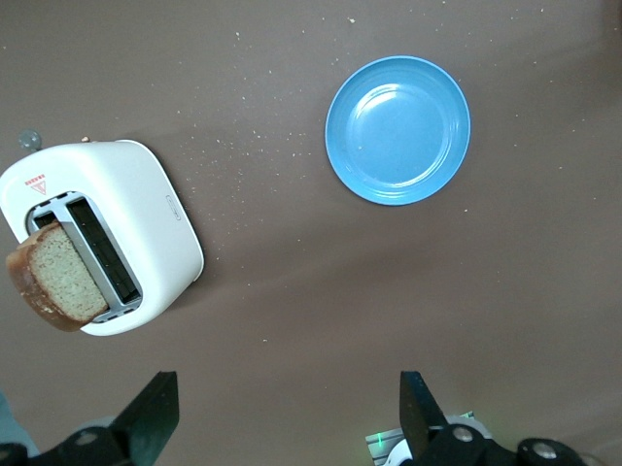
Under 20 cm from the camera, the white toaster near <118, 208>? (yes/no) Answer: no
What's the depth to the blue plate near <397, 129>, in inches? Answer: about 20.7 in
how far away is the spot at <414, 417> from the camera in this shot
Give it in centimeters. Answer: about 12.5 cm
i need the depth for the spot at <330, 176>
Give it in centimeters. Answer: about 55.3 cm
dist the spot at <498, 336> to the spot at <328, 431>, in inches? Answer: about 13.3 in
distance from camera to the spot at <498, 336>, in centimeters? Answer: about 61.6 cm
